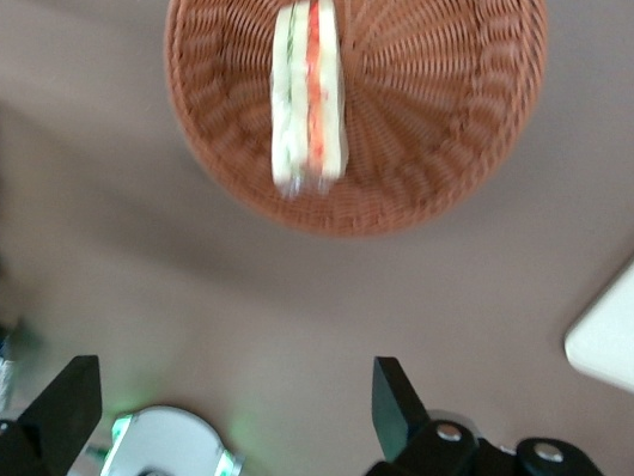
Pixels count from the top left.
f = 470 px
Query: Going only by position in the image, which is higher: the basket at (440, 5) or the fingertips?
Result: In the image, the basket at (440, 5) appears higher than the fingertips.
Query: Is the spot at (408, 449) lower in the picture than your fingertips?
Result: Yes.
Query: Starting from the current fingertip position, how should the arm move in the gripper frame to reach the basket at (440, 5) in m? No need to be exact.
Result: The gripper-frame move from the fingertips to the basket is 0.15 m right, 0.18 m up and 0.24 m forward.
